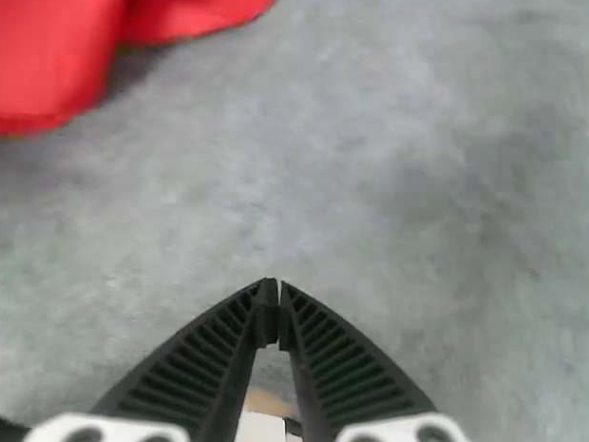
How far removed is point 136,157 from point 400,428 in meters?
0.195

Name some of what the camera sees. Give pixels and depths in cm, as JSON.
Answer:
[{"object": "red shirt", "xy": [79, 42], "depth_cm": 20.7}]

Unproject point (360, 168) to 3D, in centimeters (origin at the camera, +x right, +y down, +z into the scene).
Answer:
(3.6, -2.8, 22.9)

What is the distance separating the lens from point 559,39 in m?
0.223

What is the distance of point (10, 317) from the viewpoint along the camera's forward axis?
0.231 metres

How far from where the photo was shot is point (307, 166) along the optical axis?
0.229 metres

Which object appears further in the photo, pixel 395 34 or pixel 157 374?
pixel 395 34

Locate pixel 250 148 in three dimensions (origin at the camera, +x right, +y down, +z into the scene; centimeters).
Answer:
(-2.3, -3.8, 22.7)

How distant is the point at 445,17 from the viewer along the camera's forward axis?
0.222 metres

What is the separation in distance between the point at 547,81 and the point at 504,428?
0.196 meters

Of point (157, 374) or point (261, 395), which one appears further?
point (261, 395)

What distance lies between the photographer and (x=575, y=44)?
0.223 metres

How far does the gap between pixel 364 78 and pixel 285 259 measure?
10.5 cm

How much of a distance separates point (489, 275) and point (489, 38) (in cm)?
12.7

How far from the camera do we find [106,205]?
0.228 meters

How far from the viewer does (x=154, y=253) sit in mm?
232

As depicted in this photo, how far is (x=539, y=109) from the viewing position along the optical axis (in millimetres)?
227
